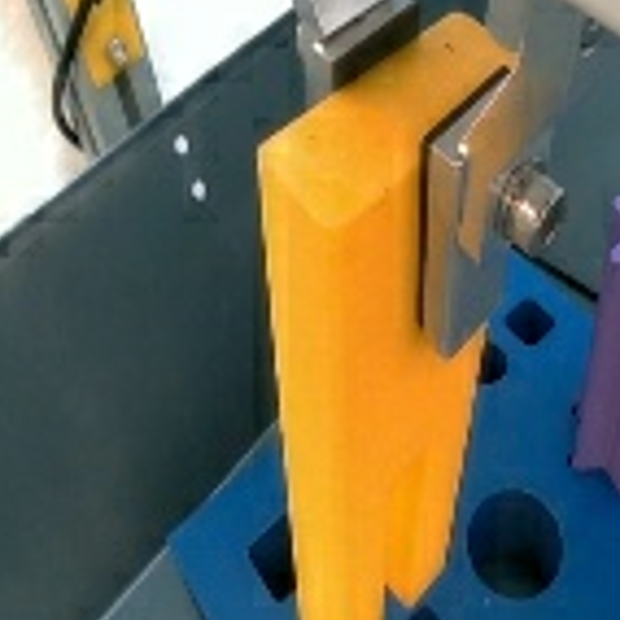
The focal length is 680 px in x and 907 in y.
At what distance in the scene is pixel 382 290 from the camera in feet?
0.436

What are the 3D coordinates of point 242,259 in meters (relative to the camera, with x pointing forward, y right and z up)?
(0.385, -0.036, 0.020)

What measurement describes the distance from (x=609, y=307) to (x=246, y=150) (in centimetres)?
20.0

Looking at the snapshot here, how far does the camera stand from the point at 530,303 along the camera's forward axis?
0.373 m

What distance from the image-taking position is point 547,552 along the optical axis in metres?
0.315

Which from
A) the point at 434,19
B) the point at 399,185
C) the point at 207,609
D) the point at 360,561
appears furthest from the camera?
the point at 434,19

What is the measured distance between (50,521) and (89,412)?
4.4 centimetres

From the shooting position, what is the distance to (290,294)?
13.5 cm

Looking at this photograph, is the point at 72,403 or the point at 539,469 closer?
the point at 539,469

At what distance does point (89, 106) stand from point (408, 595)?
0.263 metres

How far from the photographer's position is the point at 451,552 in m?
0.296

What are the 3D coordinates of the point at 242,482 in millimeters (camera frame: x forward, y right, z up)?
(336, -33, -64)

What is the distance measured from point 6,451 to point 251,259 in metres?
0.144

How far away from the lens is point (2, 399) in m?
0.316

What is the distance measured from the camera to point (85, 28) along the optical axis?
0.359 metres

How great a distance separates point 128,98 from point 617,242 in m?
0.262

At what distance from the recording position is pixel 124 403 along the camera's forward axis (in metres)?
0.355

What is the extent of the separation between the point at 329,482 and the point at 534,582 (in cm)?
21.7

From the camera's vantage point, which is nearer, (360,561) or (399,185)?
(399,185)

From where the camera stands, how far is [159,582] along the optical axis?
368 mm

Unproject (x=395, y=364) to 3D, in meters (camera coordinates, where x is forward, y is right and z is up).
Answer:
(0.149, 0.019, -0.009)

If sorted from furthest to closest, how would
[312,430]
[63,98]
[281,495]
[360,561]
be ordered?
[63,98]
[281,495]
[360,561]
[312,430]

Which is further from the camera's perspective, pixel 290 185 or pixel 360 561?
pixel 360 561
